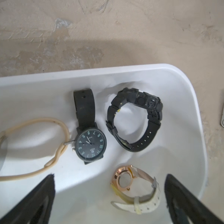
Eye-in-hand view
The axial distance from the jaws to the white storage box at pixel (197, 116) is 0.076m.
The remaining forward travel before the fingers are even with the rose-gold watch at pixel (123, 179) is 0.054m.
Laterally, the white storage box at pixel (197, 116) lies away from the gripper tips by 0.111m right.
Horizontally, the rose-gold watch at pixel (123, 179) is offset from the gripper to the right.
